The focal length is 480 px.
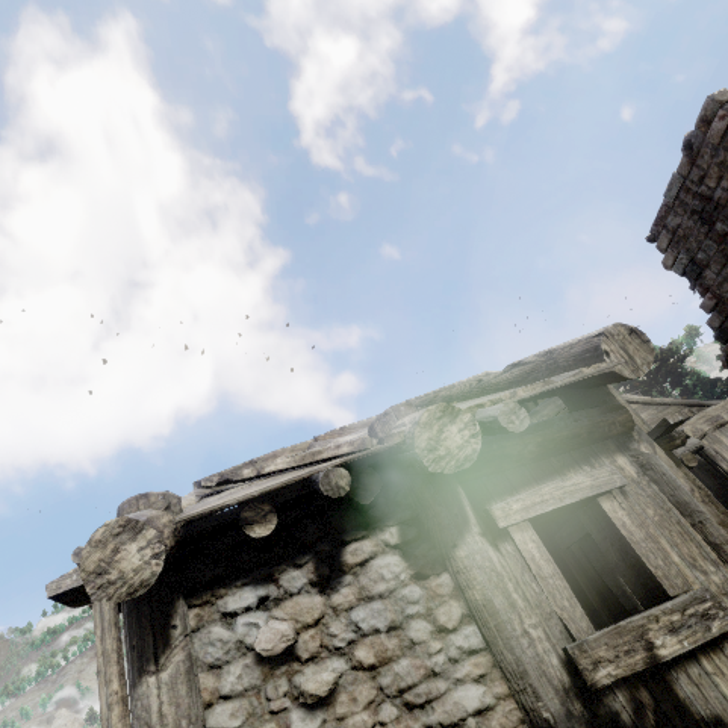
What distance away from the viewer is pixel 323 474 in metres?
3.69

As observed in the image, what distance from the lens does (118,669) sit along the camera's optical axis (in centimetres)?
728

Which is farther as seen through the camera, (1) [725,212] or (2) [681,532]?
(1) [725,212]

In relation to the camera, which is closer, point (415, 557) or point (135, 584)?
point (135, 584)

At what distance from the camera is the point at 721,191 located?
42.2 ft

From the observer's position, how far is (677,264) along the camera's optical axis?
14.9 metres

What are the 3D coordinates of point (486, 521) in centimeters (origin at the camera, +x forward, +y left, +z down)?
(439, -111, 146)

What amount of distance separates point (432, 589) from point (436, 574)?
5.2 inches

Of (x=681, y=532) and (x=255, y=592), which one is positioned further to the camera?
(x=681, y=532)

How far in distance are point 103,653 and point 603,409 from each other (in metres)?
8.37

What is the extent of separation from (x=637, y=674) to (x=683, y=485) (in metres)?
1.80

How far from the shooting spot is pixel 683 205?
14.0 m

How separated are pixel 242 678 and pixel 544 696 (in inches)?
83.8

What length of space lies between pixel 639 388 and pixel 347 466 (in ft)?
204

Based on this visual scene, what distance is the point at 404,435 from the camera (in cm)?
405

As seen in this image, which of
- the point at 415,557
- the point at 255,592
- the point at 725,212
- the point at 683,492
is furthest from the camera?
the point at 725,212

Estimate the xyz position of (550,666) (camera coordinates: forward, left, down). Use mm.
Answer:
(3376, -1324, 2175)

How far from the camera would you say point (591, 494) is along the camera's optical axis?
4.51 m

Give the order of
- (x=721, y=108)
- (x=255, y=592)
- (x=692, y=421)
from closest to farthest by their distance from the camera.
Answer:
(x=255, y=592)
(x=721, y=108)
(x=692, y=421)

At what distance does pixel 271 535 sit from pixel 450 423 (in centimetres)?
169

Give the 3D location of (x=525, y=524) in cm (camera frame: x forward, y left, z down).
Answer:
(434, -144, 146)

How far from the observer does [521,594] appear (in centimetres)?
375

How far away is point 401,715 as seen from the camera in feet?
10.6
